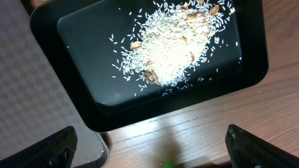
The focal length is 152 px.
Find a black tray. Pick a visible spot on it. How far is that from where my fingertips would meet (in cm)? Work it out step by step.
Where the fingertips would meet: at (147, 138), depth ≈ 9.5 cm
Black tray: at (89, 80), depth ≈ 24.7 cm
Forward = object depth - fingertip depth = 24.7 - 9.5 = 15.2 cm
Right of the fingertips ≈ -9.6 cm
Down from the fingertips ≈ -4.0 cm
Straight-line distance = sqrt(forward^2 + right^2 + down^2) = sqrt(15.2^2 + (-9.6)^2 + (-4.0)^2) = 18.4 cm
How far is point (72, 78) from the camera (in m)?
0.228
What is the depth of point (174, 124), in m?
0.278
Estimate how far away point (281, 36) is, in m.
0.228
